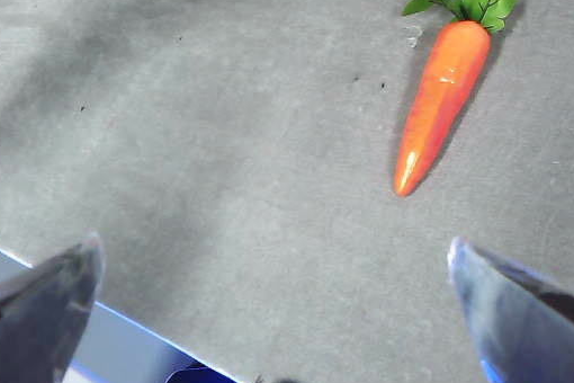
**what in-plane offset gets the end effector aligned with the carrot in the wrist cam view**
Right 0.135 meters / up 0.011 meters.

